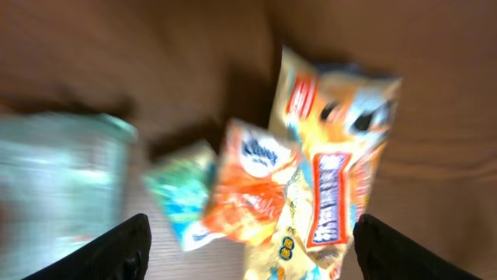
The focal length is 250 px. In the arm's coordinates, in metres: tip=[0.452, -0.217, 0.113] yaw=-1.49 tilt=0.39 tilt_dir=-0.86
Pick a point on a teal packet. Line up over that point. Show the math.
Teal packet: pixel (178, 179)
Going straight down, the gripper lands at: (216, 172)
Offset right in the picture ≈ -0.021 m
Offset up in the picture ≈ -0.011 m
Picture right, in the arm's axes = (cos(yaw), sin(yaw)) = (cos(-1.49), sin(-1.49)) = (0.081, -0.997)
Picture up, in the arm's axes = (-sin(yaw), cos(yaw)) = (0.997, 0.081)
Move = offset right · picture right + offset up · picture up = -0.021 · (0.081, -0.997) + (-0.011) · (0.997, 0.081) = (-0.013, 0.020) m
Target = tip + move = (0.452, -0.217) + (-0.013, 0.020) = (0.439, -0.197) m
Distance to move = √((-0.013)² + 0.020²) = 0.024 m
Lined up to begin with (within 0.02 m)? 0.024 ≥ 0.02, so no
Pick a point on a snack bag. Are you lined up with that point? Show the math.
Snack bag: pixel (259, 160)
Going straight down, the gripper lands at: (216, 172)
Offset right in the picture ≈ 0.026 m
Offset up in the picture ≈ 0.007 m
Picture right, in the arm's axes = (cos(yaw), sin(yaw)) = (cos(-1.49), sin(-1.49)) = (0.081, -0.997)
Picture up, in the arm's axes = (-sin(yaw), cos(yaw)) = (0.997, 0.081)
Move = offset right · picture right + offset up · picture up = 0.026 · (0.081, -0.997) + 0.007 · (0.997, 0.081) = (0.009, -0.025) m
Target = tip + move = (0.452, -0.217) + (0.009, -0.025) = (0.461, -0.242) m
Distance to move = √(0.009² + (-0.025)²) = 0.027 m
Lined up (within 0.02 m)? 0.027 ≥ 0.02, so no
